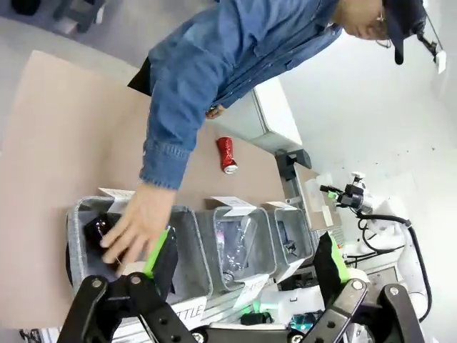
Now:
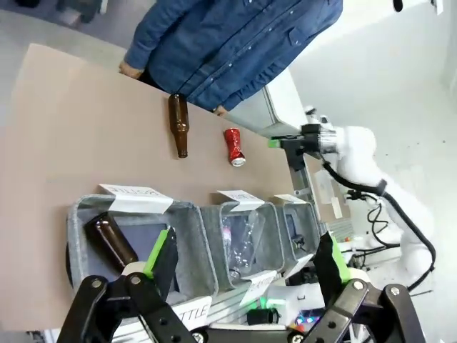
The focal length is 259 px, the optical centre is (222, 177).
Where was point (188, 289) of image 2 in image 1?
[182, 291]
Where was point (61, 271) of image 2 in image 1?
[60, 270]
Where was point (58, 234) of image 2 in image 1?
[59, 235]
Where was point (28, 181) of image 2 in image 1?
[29, 183]
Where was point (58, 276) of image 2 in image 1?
[58, 275]
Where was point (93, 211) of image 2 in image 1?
[92, 213]
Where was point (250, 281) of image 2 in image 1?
[243, 284]
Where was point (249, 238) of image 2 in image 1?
[242, 242]
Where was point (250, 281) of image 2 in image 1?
[243, 283]
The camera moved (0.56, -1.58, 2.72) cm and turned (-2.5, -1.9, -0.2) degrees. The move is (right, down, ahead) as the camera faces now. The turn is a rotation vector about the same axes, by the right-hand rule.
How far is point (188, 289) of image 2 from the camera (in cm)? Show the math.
In image 1: (182, 291)
Lens distortion: too large to triangulate
Estimated depth ≈ 57.9 cm
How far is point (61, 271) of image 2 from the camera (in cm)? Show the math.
In image 1: (60, 270)
Lens distortion: too large to triangulate
Estimated depth ≈ 39.2 cm
